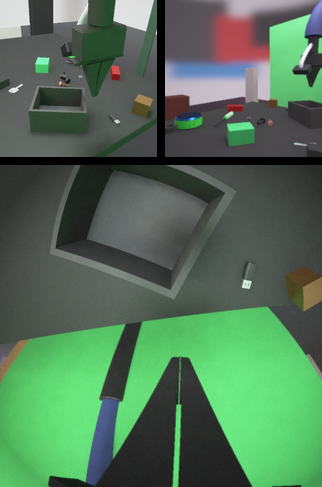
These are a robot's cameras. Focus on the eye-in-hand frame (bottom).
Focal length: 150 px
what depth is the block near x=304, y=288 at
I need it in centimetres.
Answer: 12.1 centimetres
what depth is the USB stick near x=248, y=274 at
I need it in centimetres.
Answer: 15.5 centimetres
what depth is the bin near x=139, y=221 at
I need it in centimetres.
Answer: 13.6 centimetres
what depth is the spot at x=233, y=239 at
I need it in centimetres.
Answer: 14.1 centimetres
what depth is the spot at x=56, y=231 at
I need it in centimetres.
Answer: 9.2 centimetres
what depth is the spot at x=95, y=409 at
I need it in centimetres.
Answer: 35.0 centimetres
